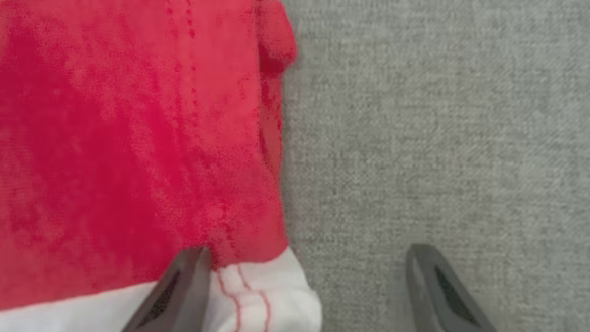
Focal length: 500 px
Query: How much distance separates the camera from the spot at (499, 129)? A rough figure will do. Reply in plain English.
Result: Along the camera's viewing axis, the spot at (499, 129) is 10 cm out.
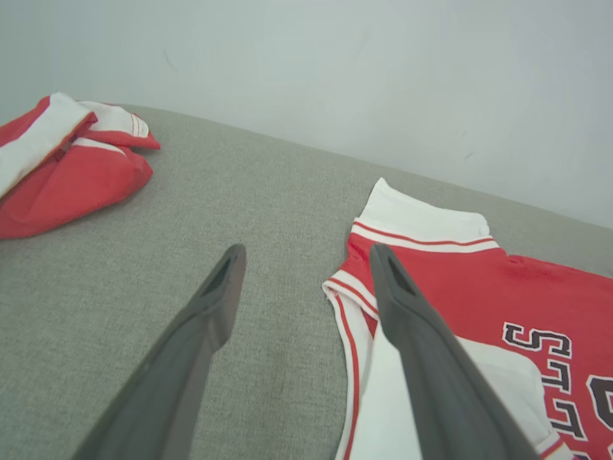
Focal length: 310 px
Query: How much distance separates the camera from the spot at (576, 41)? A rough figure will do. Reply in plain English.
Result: Along the camera's viewing axis, the spot at (576, 41) is 45 cm out.
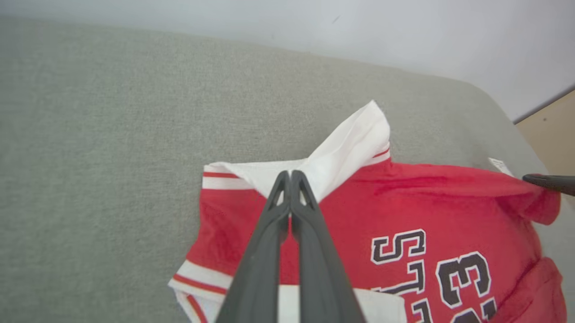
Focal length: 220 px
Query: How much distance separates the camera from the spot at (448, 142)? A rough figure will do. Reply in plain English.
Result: Along the camera's viewing axis, the spot at (448, 142) is 30 cm out.
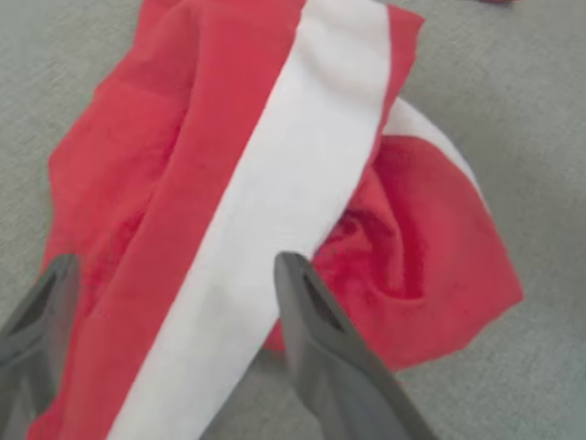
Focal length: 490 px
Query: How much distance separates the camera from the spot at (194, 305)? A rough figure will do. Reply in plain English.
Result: Along the camera's viewing axis, the spot at (194, 305) is 12 cm out.
